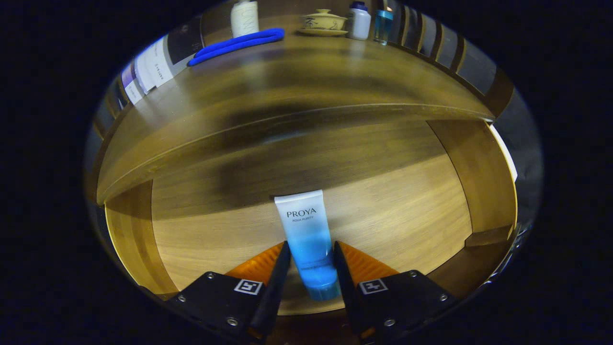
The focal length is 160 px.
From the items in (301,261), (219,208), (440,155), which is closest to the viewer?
(301,261)

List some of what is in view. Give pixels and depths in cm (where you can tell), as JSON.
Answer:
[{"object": "drawer", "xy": [412, 215], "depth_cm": 15.1}, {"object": "wooden countertop", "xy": [311, 81], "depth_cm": 21.2}, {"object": "blue glass", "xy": [383, 27]}, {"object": "blue cap", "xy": [359, 5]}, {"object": "white-and-blue tube", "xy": [304, 225], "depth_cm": 13.0}, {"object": "rolled blue cloth", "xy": [237, 45]}]

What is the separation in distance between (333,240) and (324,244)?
18mm

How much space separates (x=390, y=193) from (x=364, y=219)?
0.151 ft

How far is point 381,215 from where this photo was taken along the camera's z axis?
0.498 feet

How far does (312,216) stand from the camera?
0.132 m

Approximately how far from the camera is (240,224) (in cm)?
14.6

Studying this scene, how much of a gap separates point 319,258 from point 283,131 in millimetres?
163

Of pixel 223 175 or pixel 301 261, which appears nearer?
pixel 301 261

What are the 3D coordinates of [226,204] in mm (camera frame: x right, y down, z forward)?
(-92, 33, 153)

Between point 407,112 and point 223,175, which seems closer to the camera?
point 223,175

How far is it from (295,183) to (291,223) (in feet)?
0.166

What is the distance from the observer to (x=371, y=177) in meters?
0.165

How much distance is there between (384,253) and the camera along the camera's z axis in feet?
0.446

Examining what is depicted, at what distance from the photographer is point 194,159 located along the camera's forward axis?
16.8 centimetres

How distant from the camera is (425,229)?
144mm

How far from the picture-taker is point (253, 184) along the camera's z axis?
160mm

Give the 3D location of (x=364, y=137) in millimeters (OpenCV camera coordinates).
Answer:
(67, -59, 180)
